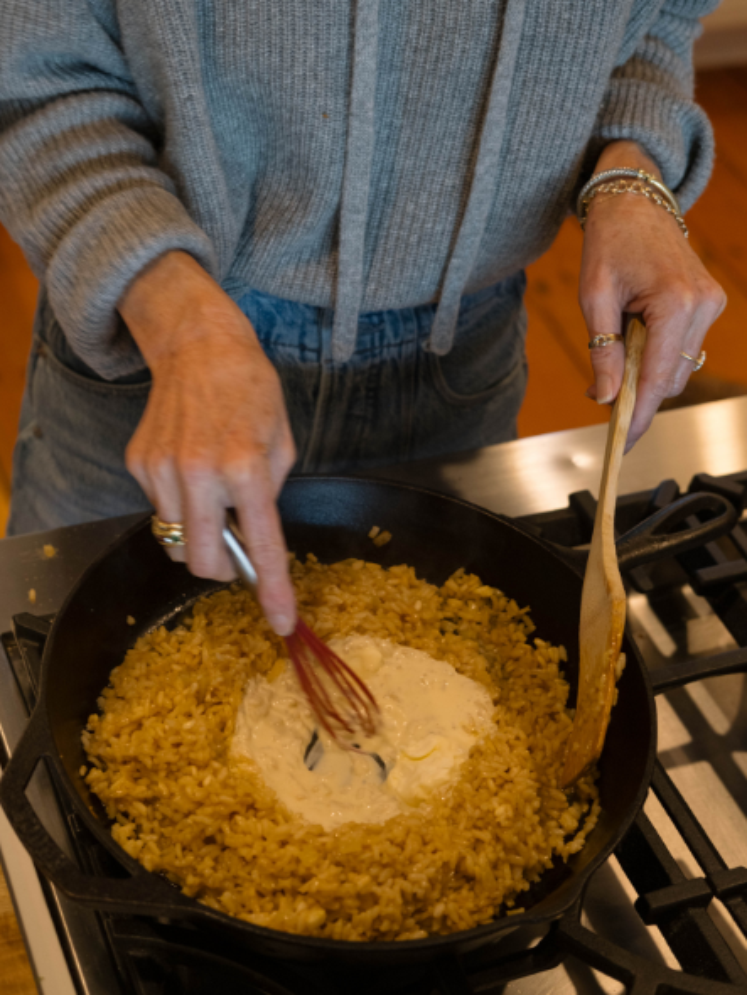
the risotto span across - 26.4 cm
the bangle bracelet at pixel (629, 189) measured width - 5.7 cm
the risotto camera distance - 72.2 cm
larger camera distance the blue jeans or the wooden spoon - the blue jeans
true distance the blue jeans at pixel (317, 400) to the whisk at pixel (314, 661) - 20.4 cm
